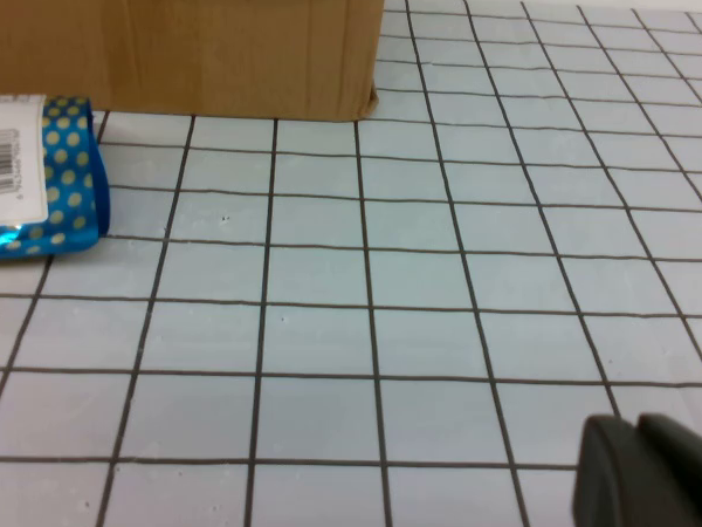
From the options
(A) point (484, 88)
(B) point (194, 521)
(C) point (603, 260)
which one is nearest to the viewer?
(B) point (194, 521)

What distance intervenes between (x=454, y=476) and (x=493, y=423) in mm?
30

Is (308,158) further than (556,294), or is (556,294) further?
(308,158)

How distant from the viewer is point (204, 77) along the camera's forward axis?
0.403 m

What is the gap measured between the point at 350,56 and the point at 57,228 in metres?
0.186

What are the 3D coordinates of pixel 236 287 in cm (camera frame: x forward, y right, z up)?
(32.5, -5.2, -1.1)

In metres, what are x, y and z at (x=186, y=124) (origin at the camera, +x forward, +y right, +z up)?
(0.416, -0.096, 0.081)

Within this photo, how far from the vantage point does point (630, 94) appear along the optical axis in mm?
491

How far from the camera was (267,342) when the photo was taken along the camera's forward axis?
303mm

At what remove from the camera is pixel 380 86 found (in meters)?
0.469

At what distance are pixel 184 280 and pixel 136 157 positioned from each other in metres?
0.100

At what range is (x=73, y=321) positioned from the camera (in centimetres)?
30.1

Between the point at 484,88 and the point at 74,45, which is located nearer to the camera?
the point at 74,45

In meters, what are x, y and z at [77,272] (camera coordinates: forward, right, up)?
(0.322, -0.123, -0.004)

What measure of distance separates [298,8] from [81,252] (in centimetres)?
16.7

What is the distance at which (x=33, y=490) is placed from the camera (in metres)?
0.246

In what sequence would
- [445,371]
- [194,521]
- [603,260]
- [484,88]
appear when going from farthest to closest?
[484,88], [603,260], [445,371], [194,521]

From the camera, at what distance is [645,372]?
312 millimetres

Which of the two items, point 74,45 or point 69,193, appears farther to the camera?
point 74,45

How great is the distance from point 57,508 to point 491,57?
406 mm

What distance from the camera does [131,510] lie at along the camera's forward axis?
24.4 centimetres

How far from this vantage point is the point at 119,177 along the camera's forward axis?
375 mm

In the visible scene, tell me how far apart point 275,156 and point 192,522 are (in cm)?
21.9
